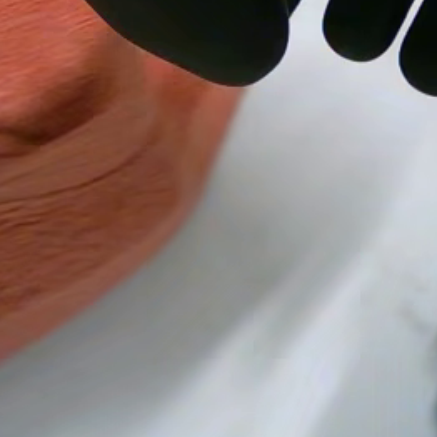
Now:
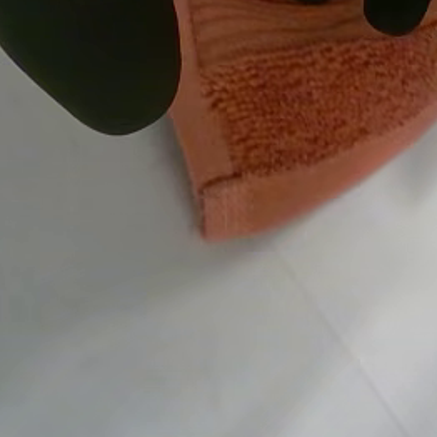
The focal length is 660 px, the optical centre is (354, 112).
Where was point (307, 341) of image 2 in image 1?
out of view
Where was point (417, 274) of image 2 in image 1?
[125, 424]
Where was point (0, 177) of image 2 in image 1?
out of view
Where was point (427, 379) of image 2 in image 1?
out of view
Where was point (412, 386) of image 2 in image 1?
out of view
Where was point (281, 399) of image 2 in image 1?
out of view
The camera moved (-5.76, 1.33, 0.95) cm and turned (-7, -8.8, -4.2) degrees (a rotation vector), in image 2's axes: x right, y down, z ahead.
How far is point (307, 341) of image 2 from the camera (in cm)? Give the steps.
Same point in image 1: out of view, so can't triangulate
Estimated depth ≈ 15.9 cm
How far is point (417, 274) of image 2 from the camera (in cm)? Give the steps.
Same point in image 1: (125, 424)
Lens distortion: small
With the camera's turn undone = (125, 424) rotated by (7, 8.8, 4.2) degrees = (224, 308)
Shift in x = 224 - 417 = -193 px
Pixels from centre = 224 - 354 = -130 px
Depth = (focal length × move right - pixels from centre × move ahead) / shift = (660 × (-5.76) - (-130) × 0.95) / (-193) = (-3801.6 - (-123.5)) / (-193) = -3678.1 / (-193) = 19.1 cm
